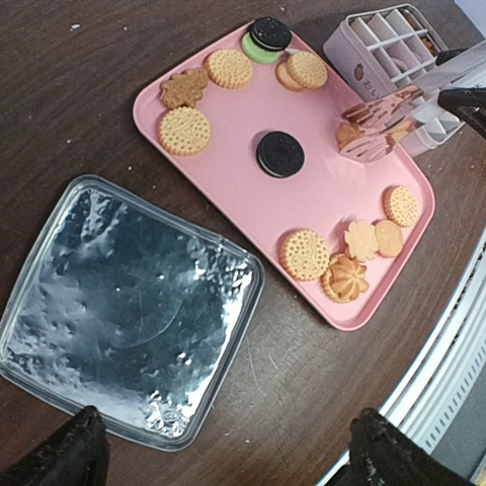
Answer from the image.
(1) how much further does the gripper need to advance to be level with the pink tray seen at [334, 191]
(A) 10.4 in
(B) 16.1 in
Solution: A
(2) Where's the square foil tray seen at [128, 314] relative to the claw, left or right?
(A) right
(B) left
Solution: B
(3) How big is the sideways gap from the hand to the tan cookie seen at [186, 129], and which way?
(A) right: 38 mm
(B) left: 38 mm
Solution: B
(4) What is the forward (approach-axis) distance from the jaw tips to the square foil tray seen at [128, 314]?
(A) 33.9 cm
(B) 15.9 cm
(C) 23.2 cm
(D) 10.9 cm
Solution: B
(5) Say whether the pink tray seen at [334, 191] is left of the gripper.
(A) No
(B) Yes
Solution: A
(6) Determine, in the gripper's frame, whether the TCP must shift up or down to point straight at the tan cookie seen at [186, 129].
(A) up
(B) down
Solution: A
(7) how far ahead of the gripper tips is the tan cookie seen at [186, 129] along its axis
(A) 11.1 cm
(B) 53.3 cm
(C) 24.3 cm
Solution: C
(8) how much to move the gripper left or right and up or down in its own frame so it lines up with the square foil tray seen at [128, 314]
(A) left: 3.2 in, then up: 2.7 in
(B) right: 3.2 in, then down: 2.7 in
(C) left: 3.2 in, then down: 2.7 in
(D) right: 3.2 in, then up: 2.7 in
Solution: C
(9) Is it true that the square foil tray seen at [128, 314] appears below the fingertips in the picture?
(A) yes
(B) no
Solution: B
